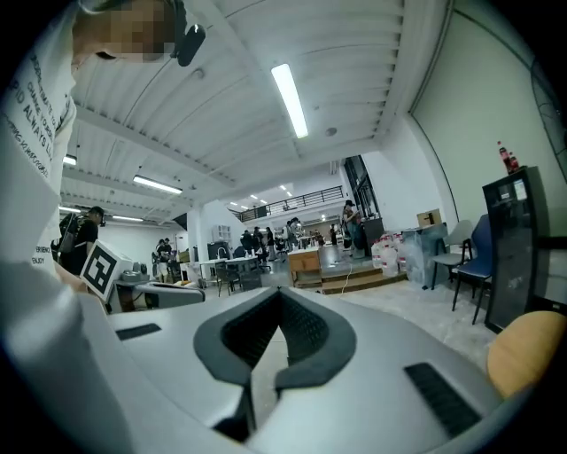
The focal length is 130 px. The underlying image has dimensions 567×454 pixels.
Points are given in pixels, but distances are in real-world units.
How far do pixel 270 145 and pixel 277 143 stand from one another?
0.484 feet

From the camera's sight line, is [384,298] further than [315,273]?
No

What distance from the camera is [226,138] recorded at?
201.3 cm

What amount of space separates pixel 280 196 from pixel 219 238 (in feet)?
9.54

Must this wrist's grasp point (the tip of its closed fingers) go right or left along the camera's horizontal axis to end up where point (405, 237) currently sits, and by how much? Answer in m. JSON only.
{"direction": "right", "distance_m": 1.905}

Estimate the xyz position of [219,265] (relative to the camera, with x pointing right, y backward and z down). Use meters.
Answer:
(-1.641, -3.287, 1.103)

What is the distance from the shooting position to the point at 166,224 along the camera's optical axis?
197.66 inches

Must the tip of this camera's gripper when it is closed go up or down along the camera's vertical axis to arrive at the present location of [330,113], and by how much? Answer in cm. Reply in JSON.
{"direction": "up", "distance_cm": 191.1}

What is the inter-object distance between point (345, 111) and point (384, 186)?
2.10 meters

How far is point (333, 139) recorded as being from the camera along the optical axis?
8.207 ft

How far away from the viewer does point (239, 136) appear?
203.2 cm

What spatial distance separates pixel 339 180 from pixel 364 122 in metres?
3.16

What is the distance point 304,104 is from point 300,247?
270.8 centimetres

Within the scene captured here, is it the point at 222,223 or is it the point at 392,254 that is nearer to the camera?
the point at 392,254

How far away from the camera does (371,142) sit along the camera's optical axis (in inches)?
97.42

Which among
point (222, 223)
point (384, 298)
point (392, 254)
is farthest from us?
point (222, 223)

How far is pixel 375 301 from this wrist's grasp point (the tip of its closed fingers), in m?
2.04

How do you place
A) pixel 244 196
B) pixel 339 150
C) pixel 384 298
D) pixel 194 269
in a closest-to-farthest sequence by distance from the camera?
pixel 384 298, pixel 339 150, pixel 194 269, pixel 244 196

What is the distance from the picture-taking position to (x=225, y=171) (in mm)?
3037

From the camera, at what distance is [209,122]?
1591mm

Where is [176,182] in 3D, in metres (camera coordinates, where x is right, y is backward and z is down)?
(-2.652, -2.819, -1.063)

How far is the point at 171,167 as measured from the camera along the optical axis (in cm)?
224.4

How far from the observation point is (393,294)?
1.37 m

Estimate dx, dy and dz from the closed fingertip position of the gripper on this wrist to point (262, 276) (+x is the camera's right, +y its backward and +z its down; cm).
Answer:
(-45.0, -306.8, 124.0)

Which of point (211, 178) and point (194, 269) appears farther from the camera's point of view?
point (194, 269)

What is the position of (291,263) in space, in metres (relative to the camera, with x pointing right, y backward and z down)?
(0.195, -2.572, 0.785)

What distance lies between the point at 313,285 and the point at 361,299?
40.48 inches
